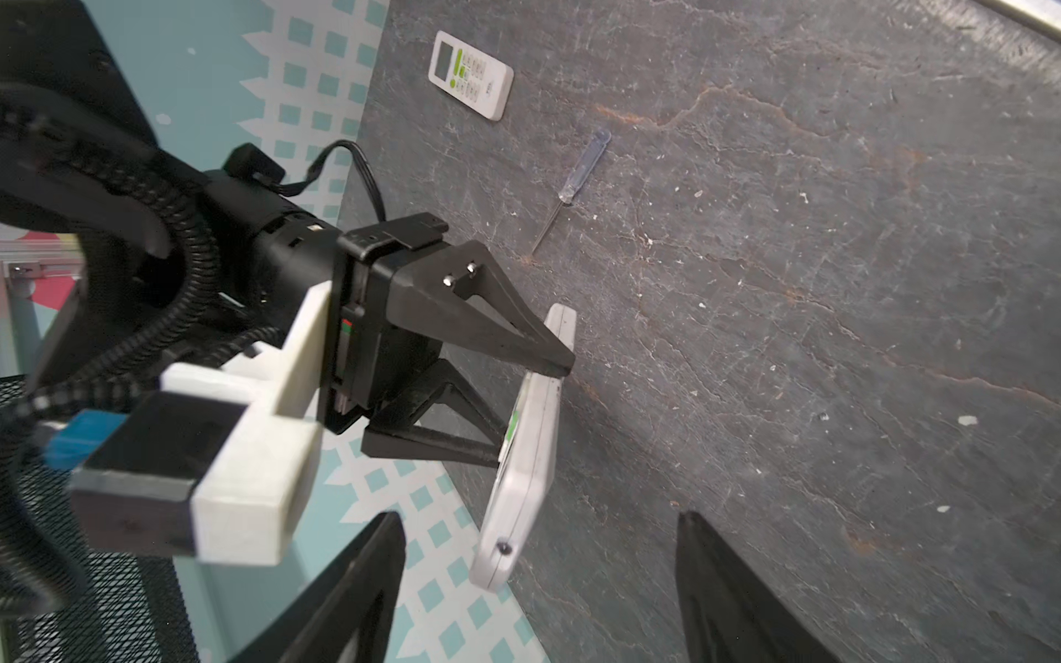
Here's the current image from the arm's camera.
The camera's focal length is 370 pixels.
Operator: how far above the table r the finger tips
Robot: 0.277 m
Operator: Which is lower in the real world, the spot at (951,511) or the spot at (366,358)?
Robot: the spot at (951,511)
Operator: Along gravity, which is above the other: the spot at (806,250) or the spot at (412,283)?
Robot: the spot at (412,283)
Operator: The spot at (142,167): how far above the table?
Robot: 0.321 m
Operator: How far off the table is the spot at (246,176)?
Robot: 0.283 m
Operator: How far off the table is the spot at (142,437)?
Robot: 0.336 m
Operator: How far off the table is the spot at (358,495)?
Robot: 0.119 m
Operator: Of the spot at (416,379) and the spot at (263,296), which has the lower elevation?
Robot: the spot at (416,379)
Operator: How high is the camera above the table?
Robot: 0.340 m
